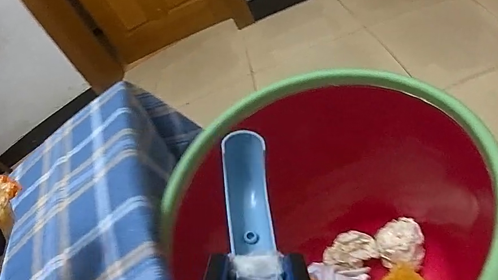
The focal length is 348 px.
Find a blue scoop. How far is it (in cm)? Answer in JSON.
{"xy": [247, 202], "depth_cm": 14.6}
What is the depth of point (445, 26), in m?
1.07
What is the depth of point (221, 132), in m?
0.29
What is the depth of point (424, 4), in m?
1.21
